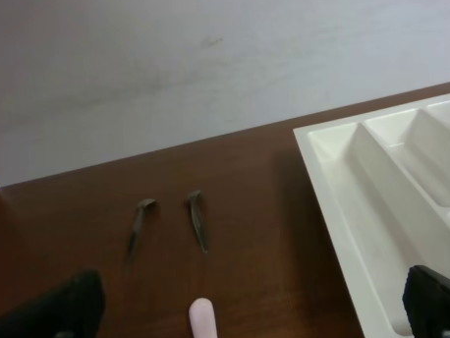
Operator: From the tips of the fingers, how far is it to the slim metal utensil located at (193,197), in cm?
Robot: 37.2 cm
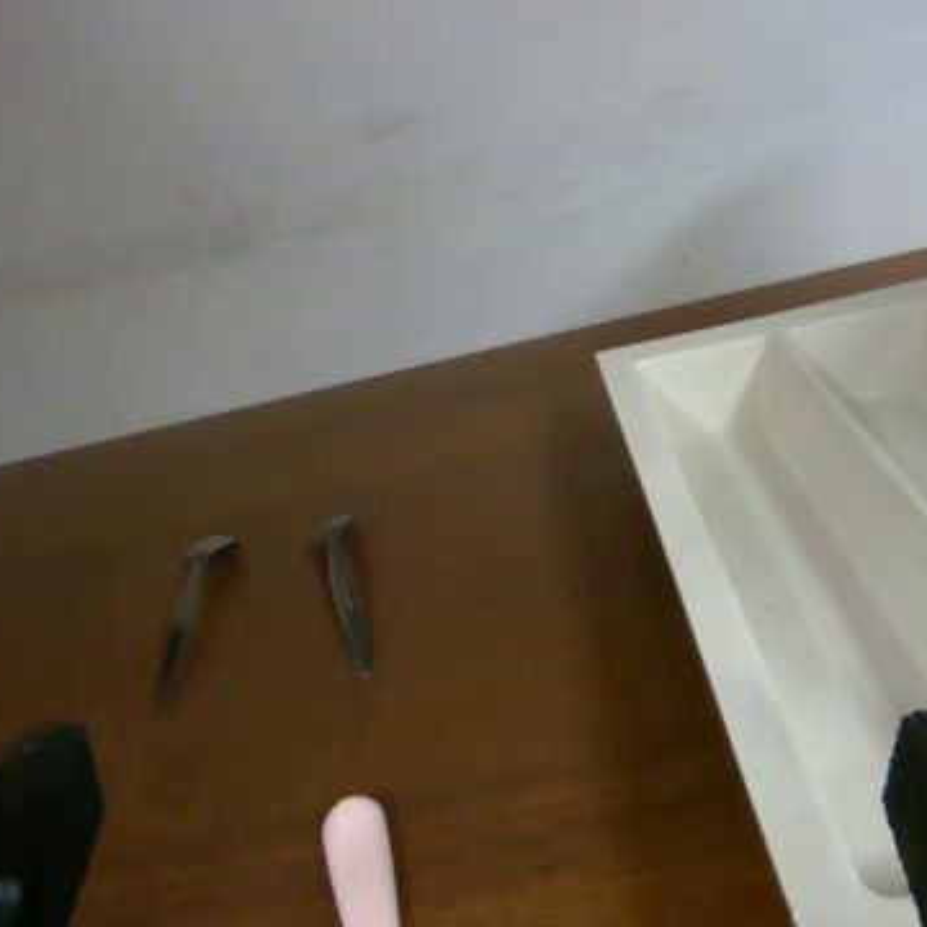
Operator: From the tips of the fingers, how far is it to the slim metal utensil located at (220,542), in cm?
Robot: 40.5 cm
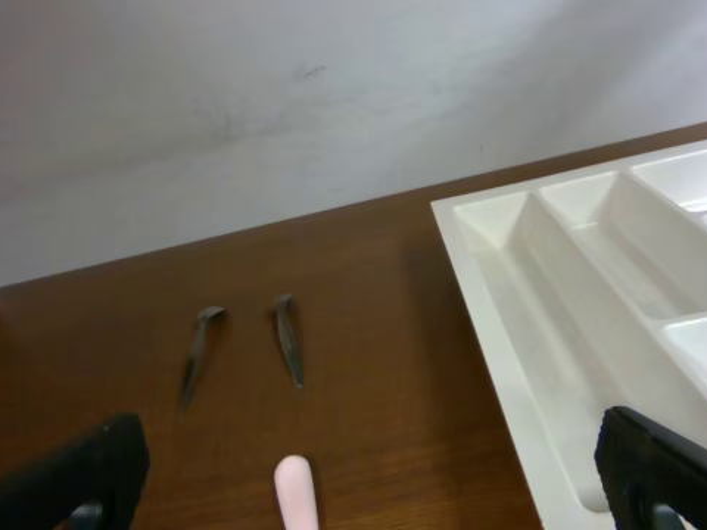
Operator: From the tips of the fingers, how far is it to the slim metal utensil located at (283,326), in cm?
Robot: 34.2 cm
